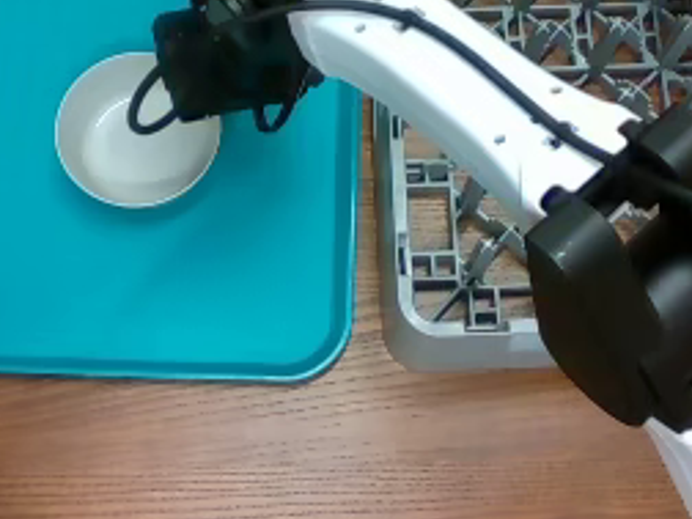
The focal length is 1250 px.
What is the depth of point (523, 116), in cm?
54.0
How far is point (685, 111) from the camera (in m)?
0.521
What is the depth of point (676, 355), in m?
0.538
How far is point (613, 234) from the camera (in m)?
0.501
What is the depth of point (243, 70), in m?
0.758
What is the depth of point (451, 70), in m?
0.562
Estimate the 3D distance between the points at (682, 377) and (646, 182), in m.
0.086
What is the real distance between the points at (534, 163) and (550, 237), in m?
0.037
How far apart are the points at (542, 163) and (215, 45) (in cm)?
28.7
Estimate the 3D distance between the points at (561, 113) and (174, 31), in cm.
32.4
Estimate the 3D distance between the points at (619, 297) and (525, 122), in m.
0.084
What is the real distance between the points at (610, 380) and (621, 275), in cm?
5.8
